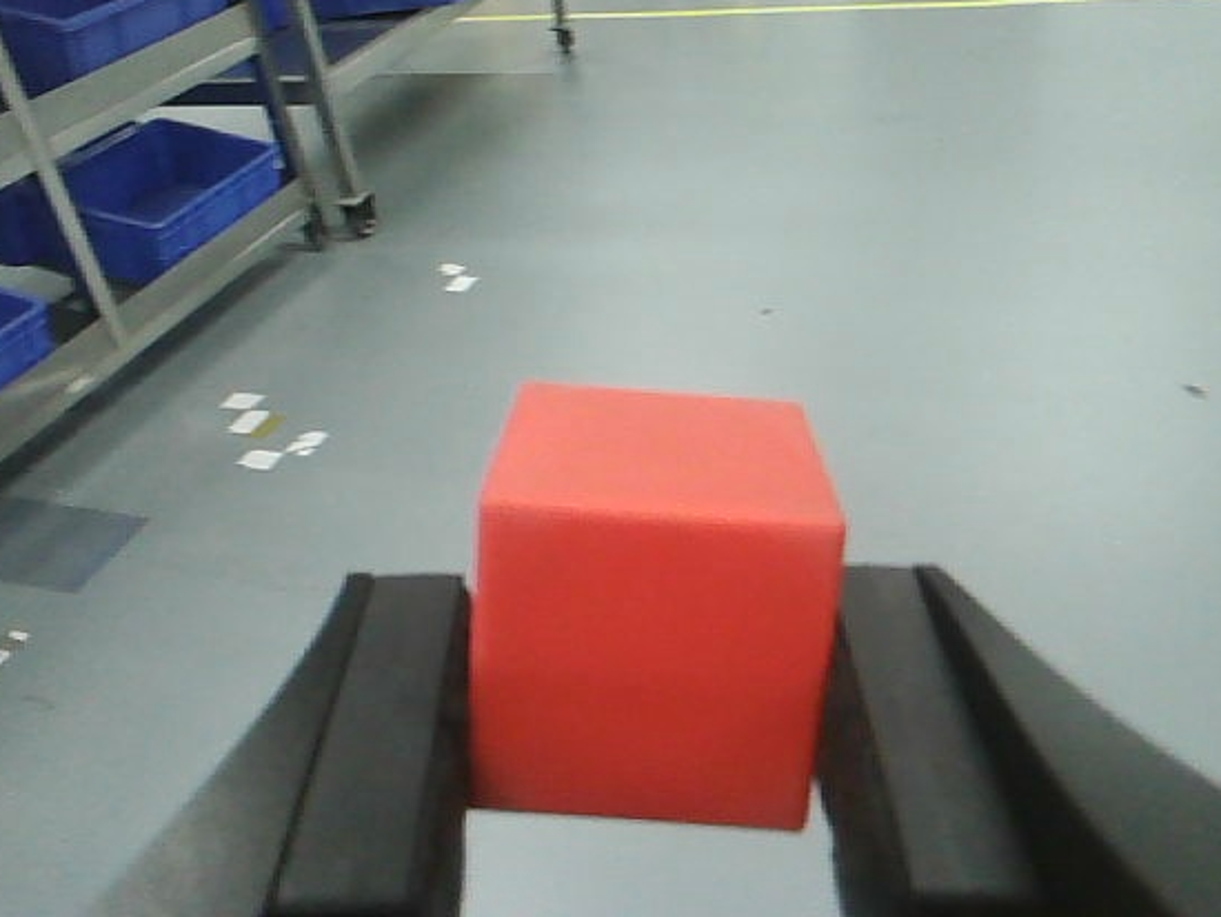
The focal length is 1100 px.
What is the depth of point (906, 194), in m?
2.389
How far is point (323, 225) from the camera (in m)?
2.639
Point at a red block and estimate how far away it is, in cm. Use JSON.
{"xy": [664, 529], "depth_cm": 10.4}
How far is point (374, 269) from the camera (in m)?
2.490
